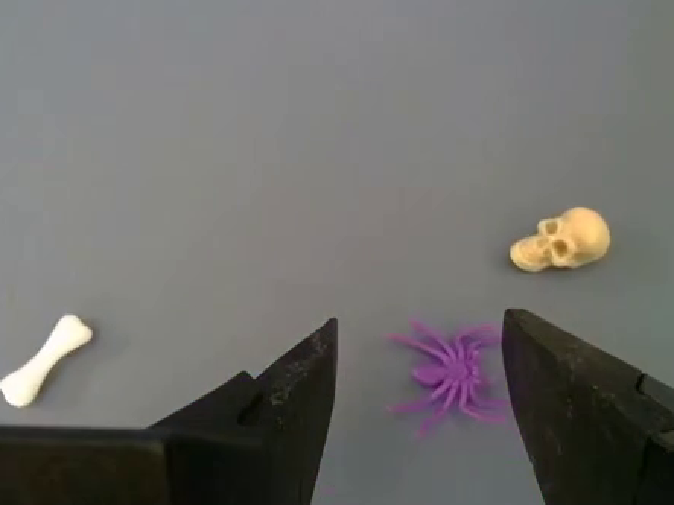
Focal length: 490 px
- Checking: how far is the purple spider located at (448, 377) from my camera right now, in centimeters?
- The picture puts the purple spider located at (448, 377) at a depth of 11.8 cm.
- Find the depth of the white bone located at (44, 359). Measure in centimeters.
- The scene depth at the white bone located at (44, 359) is 12.4 cm.
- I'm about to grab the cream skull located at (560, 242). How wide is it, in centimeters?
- The width across the cream skull located at (560, 242) works out to 1.4 cm.
